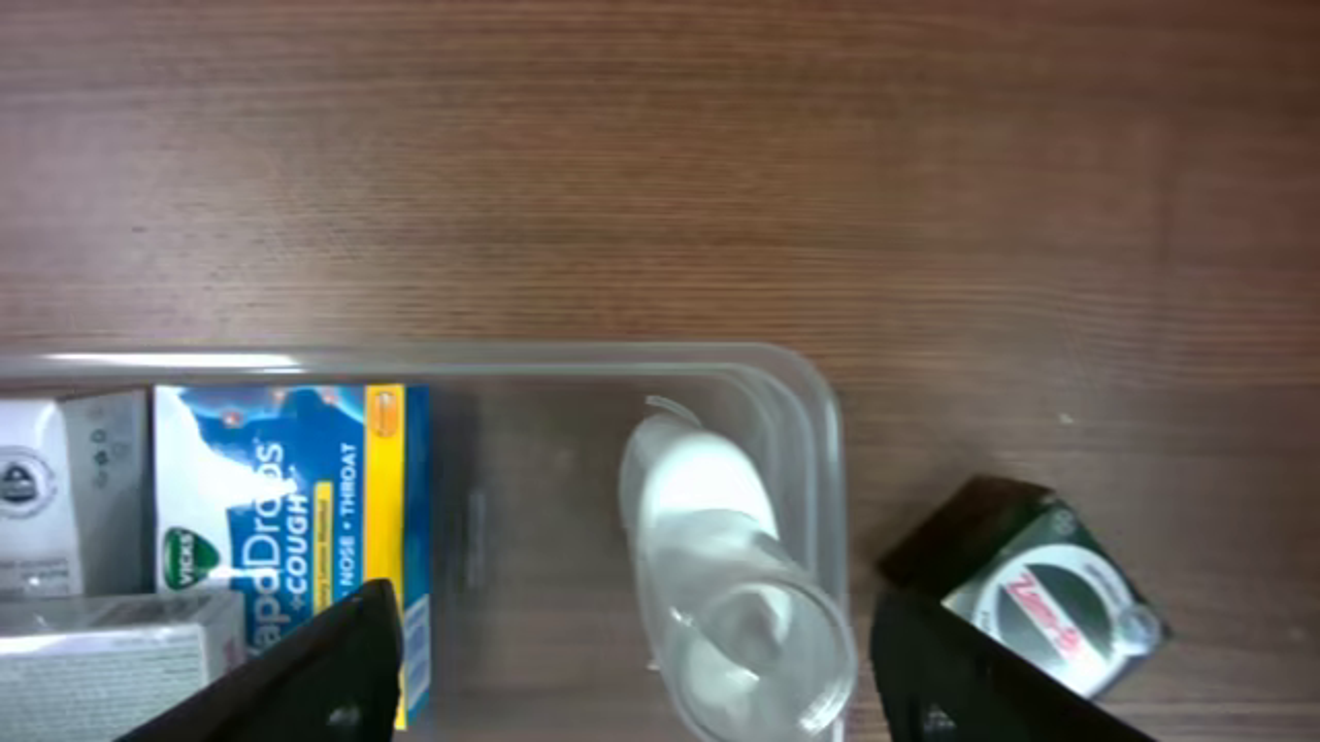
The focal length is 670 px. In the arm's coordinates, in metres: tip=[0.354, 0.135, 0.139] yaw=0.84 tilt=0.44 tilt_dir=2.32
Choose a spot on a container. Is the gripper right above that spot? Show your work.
Container: at (539, 402)
Spot straight below the gripper: (637, 470)
Offset right in the picture ≈ -0.036 m
Offset up in the picture ≈ 0.024 m
Picture right, in the arm's axes = (cos(yaw), sin(yaw)) = (cos(0.84), sin(0.84)) = (0.667, 0.745)
Picture up, in the arm's axes = (-sin(yaw), cos(yaw)) = (-0.745, 0.667)
Move = offset right · picture right + offset up · picture up = -0.036 · (0.667, 0.745) + 0.024 · (-0.745, 0.667) = (-0.042, -0.011) m
Goal = tip + move = (0.354, 0.135) + (-0.042, -0.011) = (0.312, 0.124) m
Distance to move = √((-0.042)² + (-0.011)²) = 0.043 m
Lined up (within 0.02 m)? 0.043 ≥ 0.02, so no
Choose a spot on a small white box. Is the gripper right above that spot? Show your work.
Small white box: at (71, 440)
Spot straight below the gripper: (637, 470)
Offset right in the picture ≈ -0.174 m
Offset up in the picture ≈ 0.013 m
Picture right, in the arm's axes = (cos(yaw), sin(yaw)) = (cos(0.84), sin(0.84)) = (0.667, 0.745)
Picture up, in the arm's axes = (-sin(yaw), cos(yaw)) = (-0.745, 0.667)
Move = offset right · picture right + offset up · picture up = -0.174 · (0.667, 0.745) + 0.013 · (-0.745, 0.667) = (-0.126, -0.121) m
Goal = tip + move = (0.354, 0.135) + (-0.126, -0.121) = (0.228, 0.014) m
Distance to move = √((-0.126)² + (-0.121)²) = 0.175 m
Lined up (within 0.02 m)? 0.175 ≥ 0.02, so no
